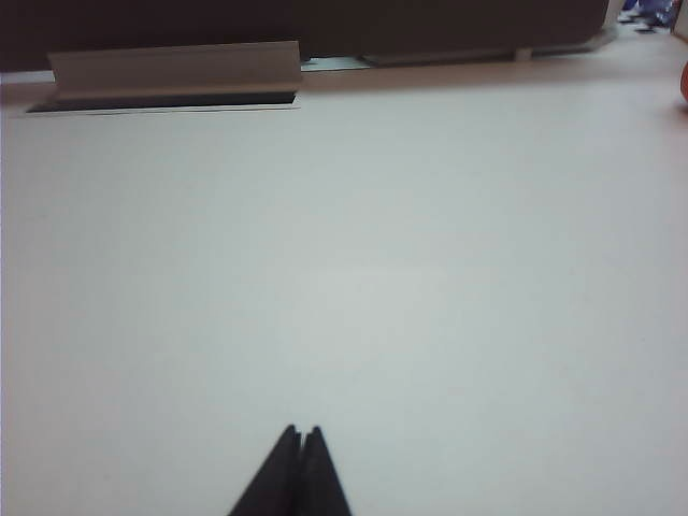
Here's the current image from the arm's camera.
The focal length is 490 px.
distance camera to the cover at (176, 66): 71 centimeters
